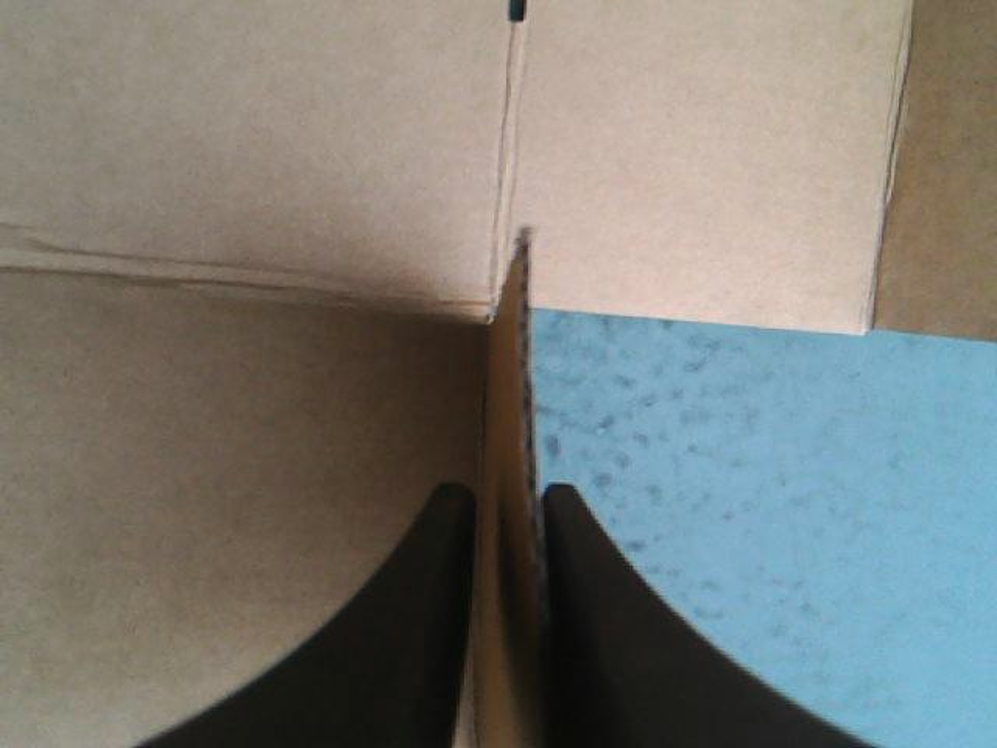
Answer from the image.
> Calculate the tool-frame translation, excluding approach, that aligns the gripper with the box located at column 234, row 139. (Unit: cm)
left: 5.4 centimeters, then up: 5.6 centimeters
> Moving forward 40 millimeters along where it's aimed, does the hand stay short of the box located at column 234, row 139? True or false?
true
